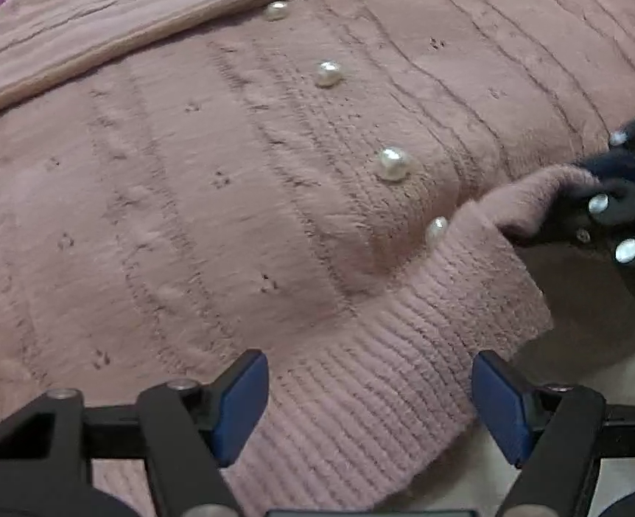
Tell me the distance from the viewpoint to pixel (351, 338). In centimetres, please.
Answer: 18.2
Pixel (542, 468) or pixel (490, 63), farther from camera?
Answer: pixel (490, 63)
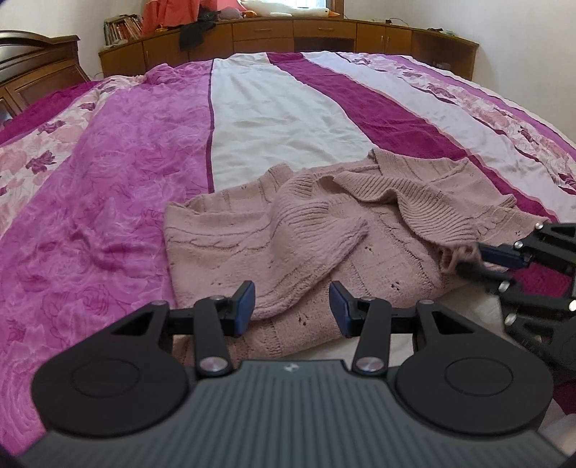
Tell me the distance from the viewpoint to pixel (213, 110). In centimetres, please.
Answer: 57.8
Pixel (305, 339) or pixel (439, 74), farther from camera?
Answer: pixel (439, 74)
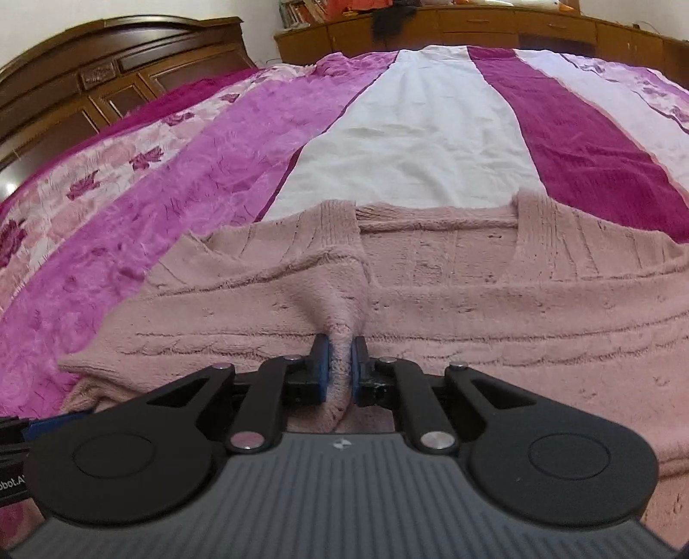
Tell me the distance from the viewpoint to pixel (296, 335). In centimetres, please.
Answer: 15.3
Pixel (436, 25) or pixel (461, 216), farther from camera?
Answer: pixel (436, 25)
